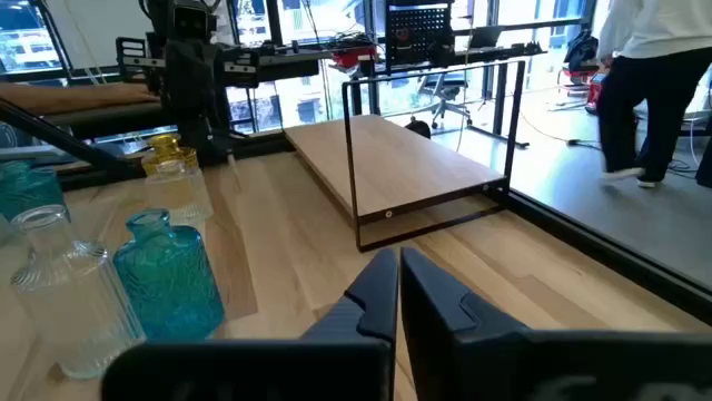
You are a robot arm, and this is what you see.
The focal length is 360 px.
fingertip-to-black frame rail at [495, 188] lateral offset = right 159 millimeters
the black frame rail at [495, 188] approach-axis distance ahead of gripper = 347 millimeters
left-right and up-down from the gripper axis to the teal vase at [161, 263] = left 159 millimeters, down 79 millimeters
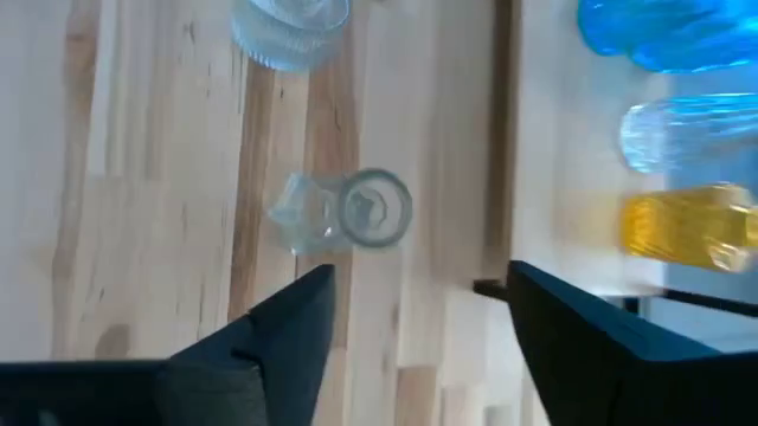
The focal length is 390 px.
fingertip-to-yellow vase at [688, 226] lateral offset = right 235 millimeters
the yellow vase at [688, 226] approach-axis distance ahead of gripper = 190 millimeters
